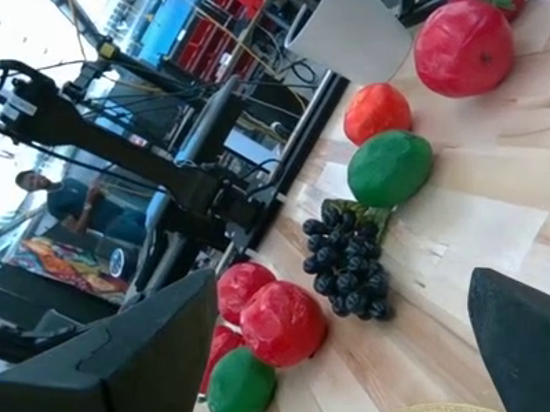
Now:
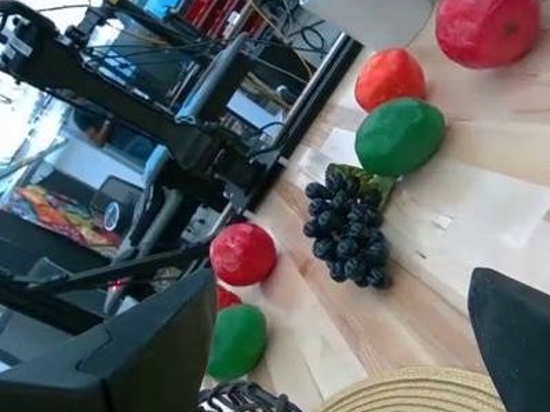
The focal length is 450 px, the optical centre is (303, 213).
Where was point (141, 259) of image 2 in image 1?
hidden
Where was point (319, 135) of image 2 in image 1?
[313, 170]
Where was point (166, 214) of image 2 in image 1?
[169, 257]
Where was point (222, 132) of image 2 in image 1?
[219, 173]
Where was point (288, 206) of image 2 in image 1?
[289, 242]
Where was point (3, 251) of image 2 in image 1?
[11, 306]
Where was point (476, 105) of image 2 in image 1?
[461, 132]
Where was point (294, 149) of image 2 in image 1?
[291, 185]
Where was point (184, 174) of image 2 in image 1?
[185, 216]
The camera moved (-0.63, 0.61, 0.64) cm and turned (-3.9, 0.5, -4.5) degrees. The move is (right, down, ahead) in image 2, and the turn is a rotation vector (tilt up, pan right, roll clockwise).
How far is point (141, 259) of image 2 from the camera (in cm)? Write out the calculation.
Same point in image 1: hidden, so can't triangulate
Depth ≈ 76.0 cm
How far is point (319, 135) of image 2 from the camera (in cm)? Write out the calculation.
Same point in image 1: (313, 170)
Lens distortion: small
Corrected for the turn = (313, 170) rotated by (3.9, -0.5, 4.5) degrees = (314, 140)
Shift in x = 314 - 319 = -5 px, too small to triangulate
Depth ≈ 69.9 cm
